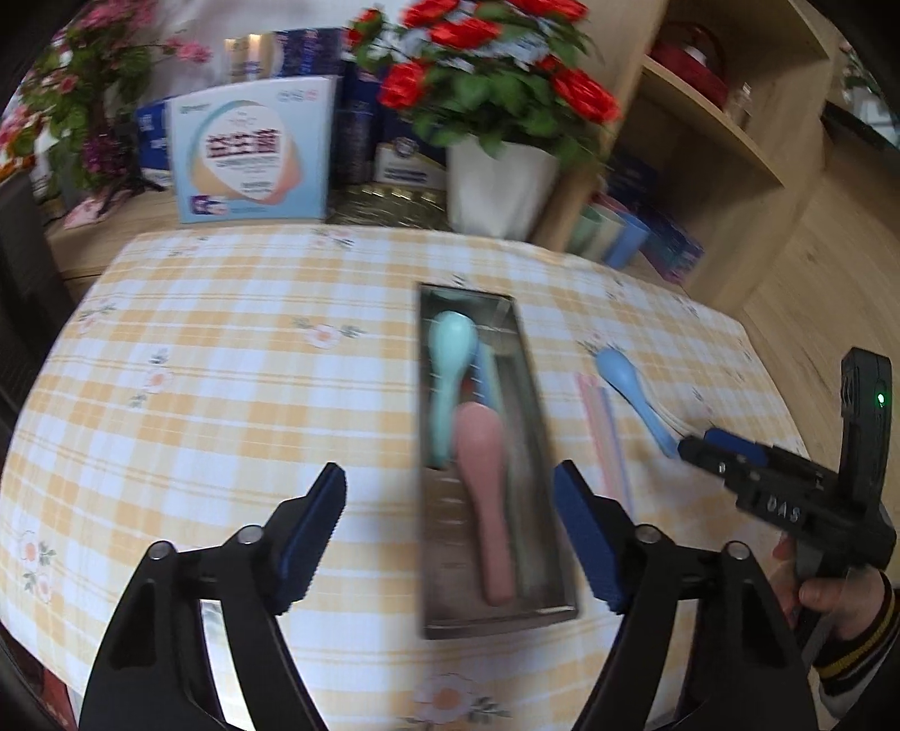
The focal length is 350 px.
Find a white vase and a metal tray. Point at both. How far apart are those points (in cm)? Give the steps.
White vase: at (495, 199), depth ≈ 42.2 cm
Metal tray: at (454, 608), depth ≈ 18.1 cm
Gap in the image plane ≈ 38.7 cm
Depth gap = 42.2 - 18.1 = 24.1 cm
Distance = sqrt(gap in the image plane^2 + depth gap^2) = sqrt(38.7^2 + 24.1^2) = 45.6 cm
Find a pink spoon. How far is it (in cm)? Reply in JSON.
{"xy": [479, 452], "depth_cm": 24.5}
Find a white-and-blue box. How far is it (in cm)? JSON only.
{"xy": [251, 145], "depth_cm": 36.5}
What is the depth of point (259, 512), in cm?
19.5
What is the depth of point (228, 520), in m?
0.18
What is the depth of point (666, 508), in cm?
26.1
